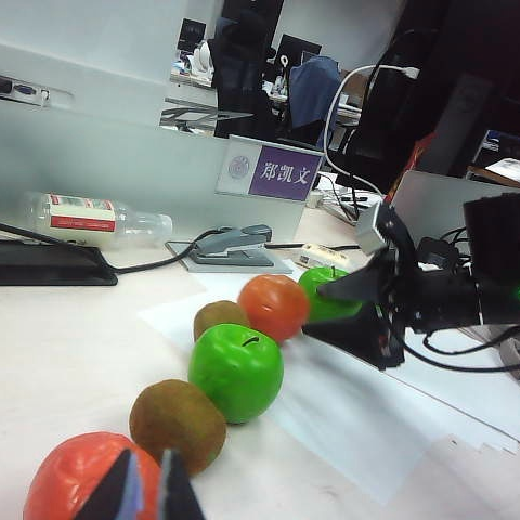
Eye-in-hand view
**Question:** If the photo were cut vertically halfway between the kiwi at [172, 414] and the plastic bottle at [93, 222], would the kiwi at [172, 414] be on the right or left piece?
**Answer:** right

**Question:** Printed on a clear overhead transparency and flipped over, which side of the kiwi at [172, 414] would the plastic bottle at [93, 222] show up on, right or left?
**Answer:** right

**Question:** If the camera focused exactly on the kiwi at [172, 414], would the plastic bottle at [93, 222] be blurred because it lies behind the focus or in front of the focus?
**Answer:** behind the focus

